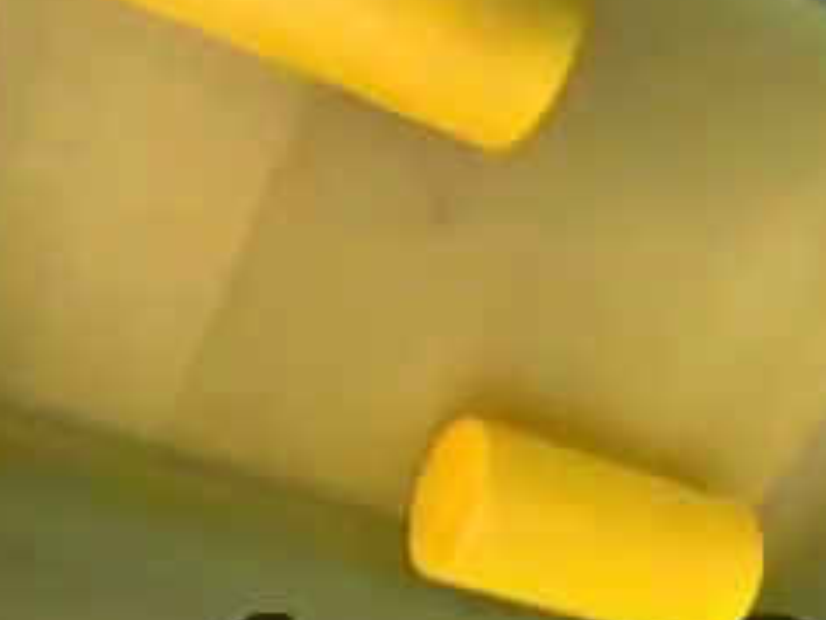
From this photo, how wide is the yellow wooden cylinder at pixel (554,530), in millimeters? I'd estimate 29 mm.
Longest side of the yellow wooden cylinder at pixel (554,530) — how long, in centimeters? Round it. Best guess, 7 cm.
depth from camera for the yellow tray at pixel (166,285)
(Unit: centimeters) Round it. It's 19 cm away.
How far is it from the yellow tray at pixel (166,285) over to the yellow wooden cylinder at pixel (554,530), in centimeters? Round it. It comes to 8 cm.
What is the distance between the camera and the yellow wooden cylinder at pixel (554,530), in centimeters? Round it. Roughly 20 cm.
